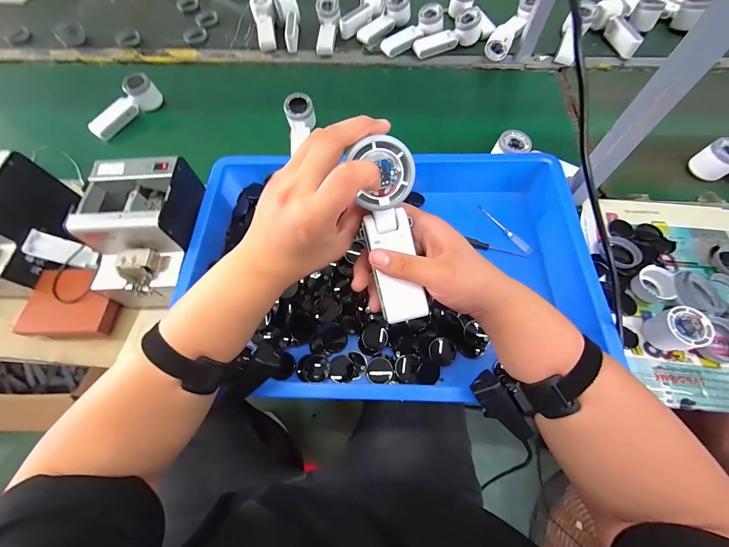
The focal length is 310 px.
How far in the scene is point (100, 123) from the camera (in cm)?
67.1

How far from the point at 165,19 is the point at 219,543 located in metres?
1.470

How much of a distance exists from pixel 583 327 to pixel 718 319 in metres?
0.236

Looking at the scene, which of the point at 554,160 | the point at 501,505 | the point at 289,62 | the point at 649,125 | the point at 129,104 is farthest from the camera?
the point at 501,505

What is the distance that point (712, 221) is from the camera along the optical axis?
52.7 cm

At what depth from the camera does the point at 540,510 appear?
2.881 ft

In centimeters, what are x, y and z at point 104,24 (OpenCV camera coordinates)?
(-81.3, -77.9, 96.3)

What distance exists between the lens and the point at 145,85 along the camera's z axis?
698 millimetres

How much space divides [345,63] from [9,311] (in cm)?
85.9

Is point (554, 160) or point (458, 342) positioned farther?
point (554, 160)

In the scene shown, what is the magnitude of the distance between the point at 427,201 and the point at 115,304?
0.536m

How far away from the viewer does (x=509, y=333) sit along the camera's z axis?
0.944 ft

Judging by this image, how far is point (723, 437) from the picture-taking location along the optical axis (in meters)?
0.690

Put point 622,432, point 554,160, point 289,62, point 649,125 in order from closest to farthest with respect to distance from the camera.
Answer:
point 622,432 → point 649,125 → point 554,160 → point 289,62

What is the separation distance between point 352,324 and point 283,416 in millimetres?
842

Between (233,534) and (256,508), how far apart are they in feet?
0.146

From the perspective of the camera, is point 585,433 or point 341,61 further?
point 341,61

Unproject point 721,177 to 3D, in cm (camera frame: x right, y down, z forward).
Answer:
(67.3, -18.1, 58.0)

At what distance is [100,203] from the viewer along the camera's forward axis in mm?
450

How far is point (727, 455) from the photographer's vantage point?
2.312ft

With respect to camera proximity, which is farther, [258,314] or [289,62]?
[289,62]

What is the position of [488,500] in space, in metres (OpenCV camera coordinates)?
(0.395, 0.727, 0.984)

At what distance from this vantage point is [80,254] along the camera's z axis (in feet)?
1.673
